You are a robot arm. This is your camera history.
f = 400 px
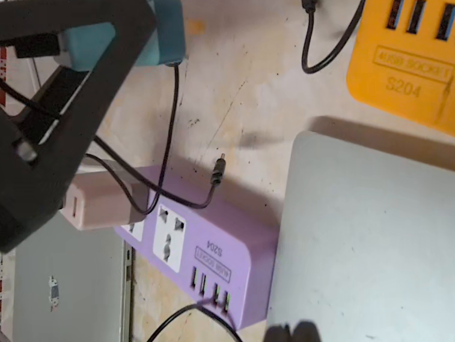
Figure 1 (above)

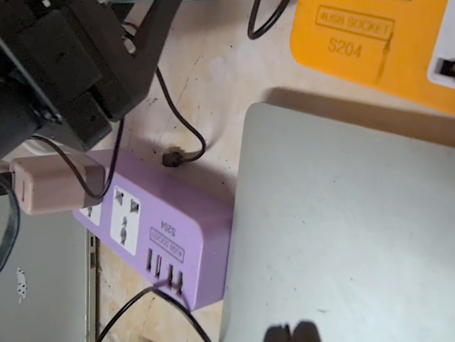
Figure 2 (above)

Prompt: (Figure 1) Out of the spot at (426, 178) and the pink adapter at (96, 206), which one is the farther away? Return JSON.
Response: {"result": "pink adapter at (96, 206)"}

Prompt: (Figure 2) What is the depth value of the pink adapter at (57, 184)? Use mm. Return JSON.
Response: {"result_mm": 272}

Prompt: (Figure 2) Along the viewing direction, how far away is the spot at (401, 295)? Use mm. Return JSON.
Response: {"result_mm": 154}

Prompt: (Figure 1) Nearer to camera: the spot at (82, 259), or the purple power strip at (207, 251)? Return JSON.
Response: {"result": "purple power strip at (207, 251)"}

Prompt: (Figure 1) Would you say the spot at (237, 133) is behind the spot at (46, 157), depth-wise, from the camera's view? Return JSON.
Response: {"result": true}

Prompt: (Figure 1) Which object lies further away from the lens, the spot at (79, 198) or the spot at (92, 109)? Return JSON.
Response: {"result": "spot at (79, 198)"}

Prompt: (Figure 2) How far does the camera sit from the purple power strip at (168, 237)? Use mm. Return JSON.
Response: {"result_mm": 241}

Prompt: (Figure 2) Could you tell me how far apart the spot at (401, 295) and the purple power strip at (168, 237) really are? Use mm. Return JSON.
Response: {"result_mm": 133}

